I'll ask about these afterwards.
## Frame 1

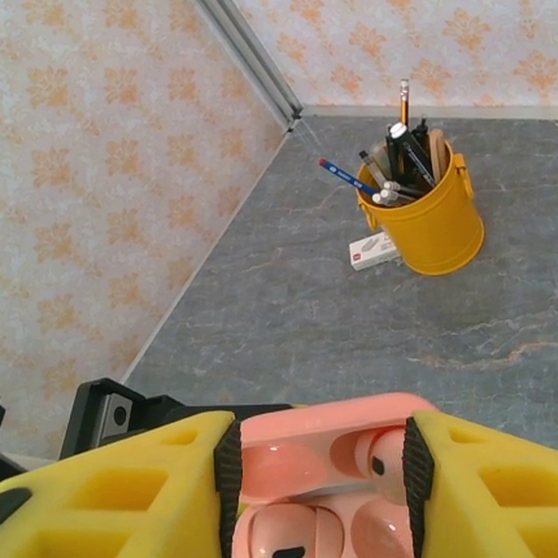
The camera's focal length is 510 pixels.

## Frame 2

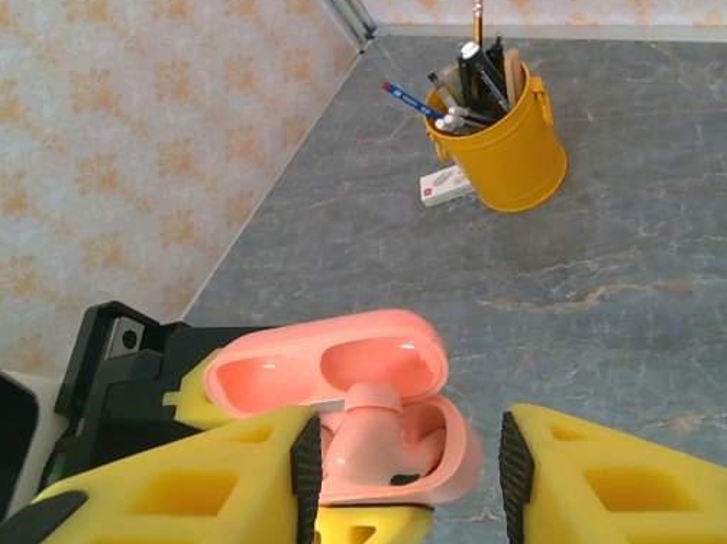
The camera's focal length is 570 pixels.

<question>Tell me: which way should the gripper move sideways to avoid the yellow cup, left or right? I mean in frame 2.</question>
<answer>Left</answer>
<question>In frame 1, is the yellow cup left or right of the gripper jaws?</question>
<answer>Right</answer>
